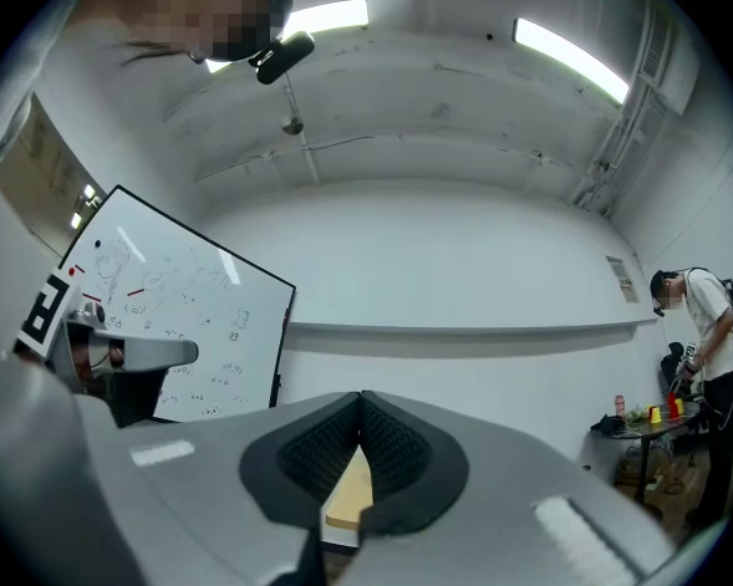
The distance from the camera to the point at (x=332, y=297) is 1.17 m.
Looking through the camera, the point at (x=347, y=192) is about 1.77 m away.
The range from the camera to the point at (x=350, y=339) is 1.20 m.
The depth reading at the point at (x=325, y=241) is 1.43 m.
